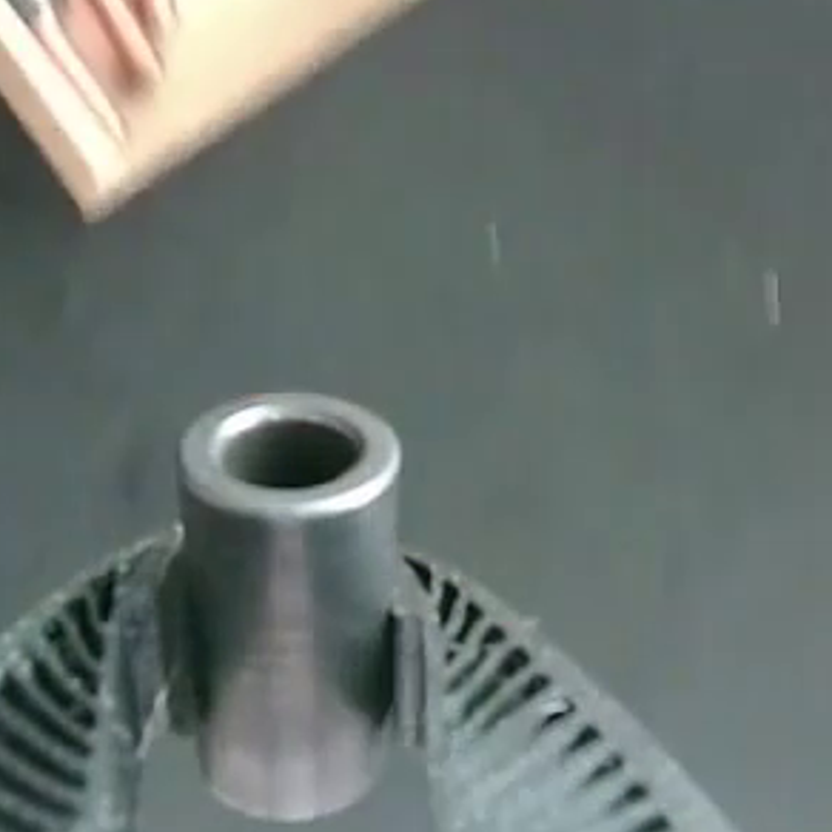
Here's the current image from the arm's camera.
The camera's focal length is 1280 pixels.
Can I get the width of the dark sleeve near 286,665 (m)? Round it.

Close to 0.02 m.

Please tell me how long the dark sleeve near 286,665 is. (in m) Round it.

That's around 0.04 m.

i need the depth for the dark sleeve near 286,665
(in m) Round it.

About 0.12 m from the camera.

